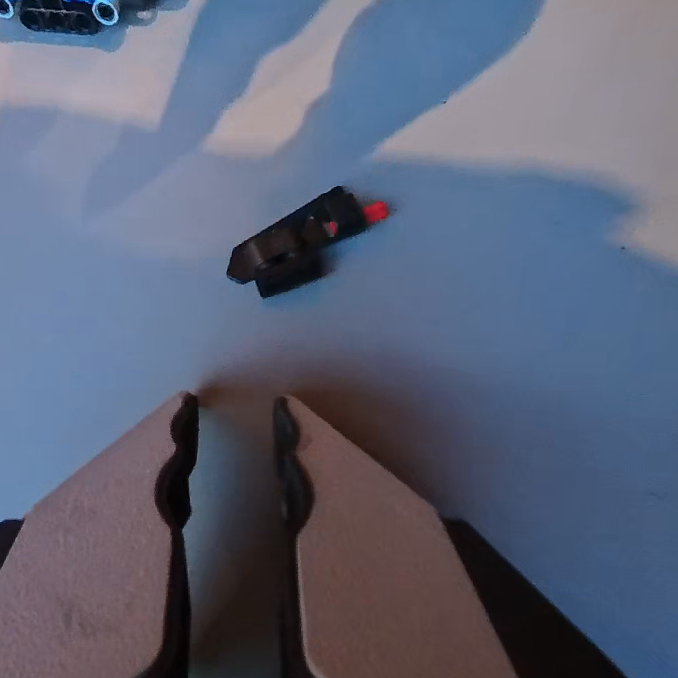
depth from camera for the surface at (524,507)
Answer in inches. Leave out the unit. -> 5.9
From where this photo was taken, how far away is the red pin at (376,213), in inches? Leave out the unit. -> 6.9
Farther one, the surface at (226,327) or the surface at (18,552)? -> surface at (226,327)
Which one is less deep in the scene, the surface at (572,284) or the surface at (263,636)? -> surface at (263,636)
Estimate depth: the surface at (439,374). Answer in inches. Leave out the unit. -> 6.4
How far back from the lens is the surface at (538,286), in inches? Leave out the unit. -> 7.0
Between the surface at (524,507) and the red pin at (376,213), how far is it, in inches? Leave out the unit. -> 3.3
